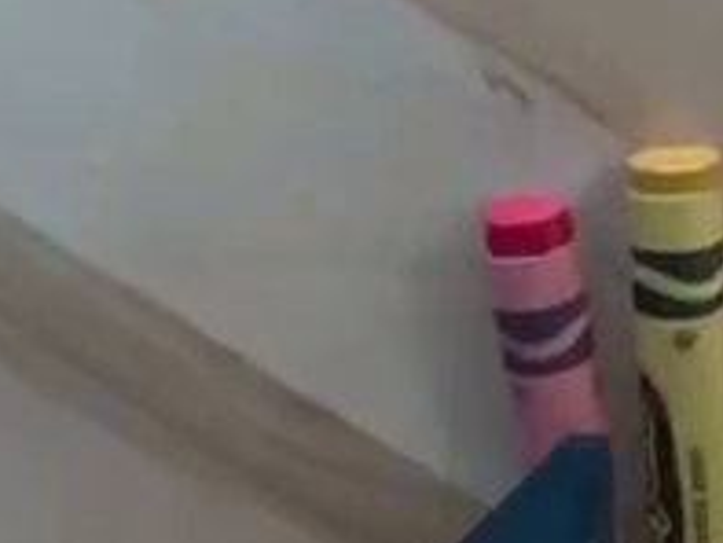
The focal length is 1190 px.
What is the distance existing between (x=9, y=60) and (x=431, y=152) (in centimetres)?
3.7

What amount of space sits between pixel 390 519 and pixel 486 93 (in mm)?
45

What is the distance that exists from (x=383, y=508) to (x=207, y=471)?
18mm

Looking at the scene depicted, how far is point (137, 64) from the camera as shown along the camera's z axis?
112 mm

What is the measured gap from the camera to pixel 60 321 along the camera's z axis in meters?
0.122

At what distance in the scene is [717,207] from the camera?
0.333 ft

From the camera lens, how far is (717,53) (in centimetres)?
10.2

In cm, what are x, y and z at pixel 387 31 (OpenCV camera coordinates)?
(0.3, -2.1, 10.7)

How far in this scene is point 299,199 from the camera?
0.114 m

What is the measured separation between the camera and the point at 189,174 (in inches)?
4.51

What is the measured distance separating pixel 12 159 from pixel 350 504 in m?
0.045

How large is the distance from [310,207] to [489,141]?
0.018 metres

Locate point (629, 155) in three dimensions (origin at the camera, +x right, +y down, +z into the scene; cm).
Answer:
(2.4, -1.1, 10.6)

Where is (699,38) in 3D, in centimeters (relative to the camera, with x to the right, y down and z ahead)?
(3.0, -2.1, 10.2)

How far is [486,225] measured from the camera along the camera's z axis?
0.106 meters

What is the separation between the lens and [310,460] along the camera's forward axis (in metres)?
0.122

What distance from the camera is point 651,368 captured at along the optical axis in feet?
0.350

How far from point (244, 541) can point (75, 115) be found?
0.148ft
